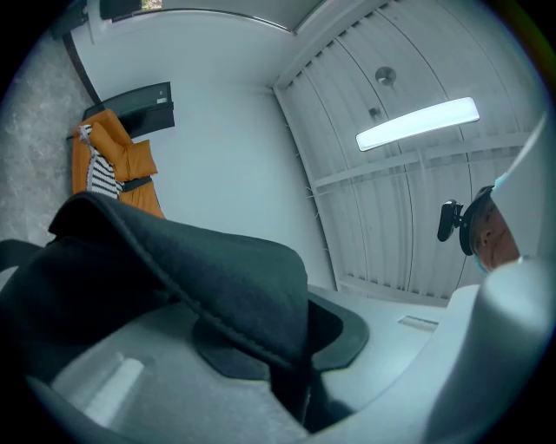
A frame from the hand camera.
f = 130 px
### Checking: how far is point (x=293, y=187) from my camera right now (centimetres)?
222

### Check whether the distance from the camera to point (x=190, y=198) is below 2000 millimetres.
Yep.

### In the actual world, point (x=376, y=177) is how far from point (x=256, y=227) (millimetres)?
1832

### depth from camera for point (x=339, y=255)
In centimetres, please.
256

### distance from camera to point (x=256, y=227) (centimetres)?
186

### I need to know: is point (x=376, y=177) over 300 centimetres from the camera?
Nope.

